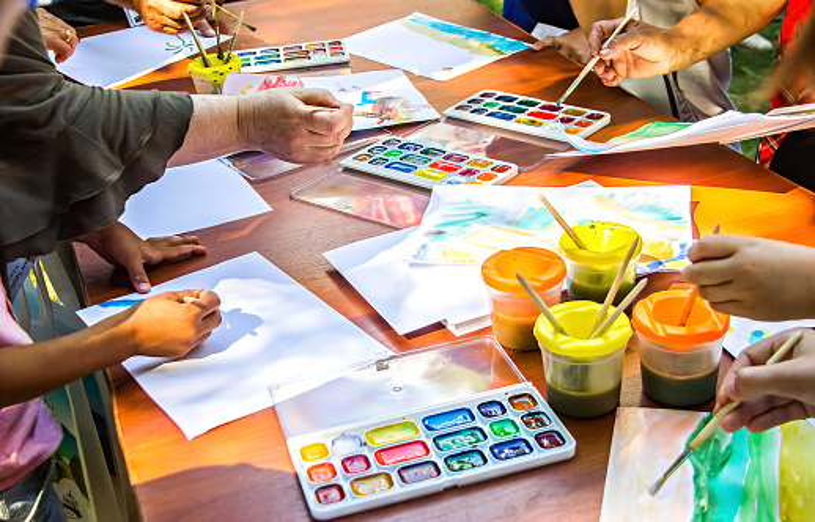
Input: I need the width of the plastic paint jar at 678,348. Report lengths in meters. Round it. Number only.
Output: 0.06
Input: Find the real distance, not the image one, between the open watercolor palette at 428,164 and the plastic lid at 667,319. Report lengths in meters. Round it. Number only.
Output: 0.46
Input: For the paint pan at 529,115 and the paintbrush at 718,420, which is farther from the camera?
Output: paint pan
Input: Measure the plastic paint jar at 678,348 for me, longest side. Report lengths in meters. Round it. Number only.
Output: 0.09
Input: Longest visible extent of the paint pan at 529,115 in meters? Round it. Number only.
Output: 0.18
Input: Can you estimate how long the plastic lid at 667,319 is in meters? Round it. Number only.
Output: 0.07
Input: what is distance of the plastic lid at 667,319 to the camera
Report lengths in meters. Round it. Number only.
Output: 0.98
